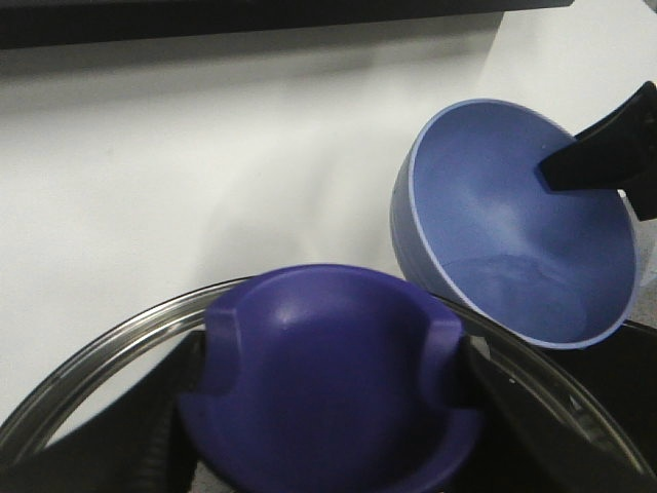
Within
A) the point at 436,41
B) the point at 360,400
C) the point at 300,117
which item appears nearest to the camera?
the point at 360,400

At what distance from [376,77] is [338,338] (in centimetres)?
34.4

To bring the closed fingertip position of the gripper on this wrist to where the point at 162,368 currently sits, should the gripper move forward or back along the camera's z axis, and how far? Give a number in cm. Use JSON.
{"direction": "back", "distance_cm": 1.8}

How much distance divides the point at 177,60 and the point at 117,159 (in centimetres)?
7.4

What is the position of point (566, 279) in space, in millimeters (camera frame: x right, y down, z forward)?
(144, 33, 310)

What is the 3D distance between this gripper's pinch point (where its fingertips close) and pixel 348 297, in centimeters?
1.7

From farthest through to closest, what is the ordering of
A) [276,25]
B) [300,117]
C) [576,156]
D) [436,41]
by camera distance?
[436,41] > [300,117] > [576,156] > [276,25]

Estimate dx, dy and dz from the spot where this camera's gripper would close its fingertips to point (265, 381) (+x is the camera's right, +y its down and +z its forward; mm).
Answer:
(-13, 0, -10)

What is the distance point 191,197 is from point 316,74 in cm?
13.3

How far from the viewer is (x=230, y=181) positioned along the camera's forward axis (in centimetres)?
37.9

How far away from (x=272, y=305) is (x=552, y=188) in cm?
25.9

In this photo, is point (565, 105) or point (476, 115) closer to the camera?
point (476, 115)

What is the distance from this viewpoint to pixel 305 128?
1.317ft

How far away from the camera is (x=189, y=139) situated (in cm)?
34.7

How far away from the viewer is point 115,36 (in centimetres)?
23.8

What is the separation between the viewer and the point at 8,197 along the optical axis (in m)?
0.30

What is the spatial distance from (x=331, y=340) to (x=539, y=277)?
0.762ft

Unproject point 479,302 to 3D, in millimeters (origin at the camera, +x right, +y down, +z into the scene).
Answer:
(88, 45, 297)

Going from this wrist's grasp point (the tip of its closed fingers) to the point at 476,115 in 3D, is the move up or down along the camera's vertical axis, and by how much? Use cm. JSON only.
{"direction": "up", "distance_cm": 9.6}

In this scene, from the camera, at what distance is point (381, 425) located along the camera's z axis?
10.2 cm

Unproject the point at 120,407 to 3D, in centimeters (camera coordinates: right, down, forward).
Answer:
(-3.5, 3.0, 8.5)

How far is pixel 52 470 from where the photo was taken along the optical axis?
0.212ft

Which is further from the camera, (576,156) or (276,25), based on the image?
(576,156)

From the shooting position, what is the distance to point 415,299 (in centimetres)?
11.6

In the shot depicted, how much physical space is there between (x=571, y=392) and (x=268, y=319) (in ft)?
0.60

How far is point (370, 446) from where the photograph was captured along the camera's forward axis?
98 mm

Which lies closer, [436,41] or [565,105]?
[436,41]
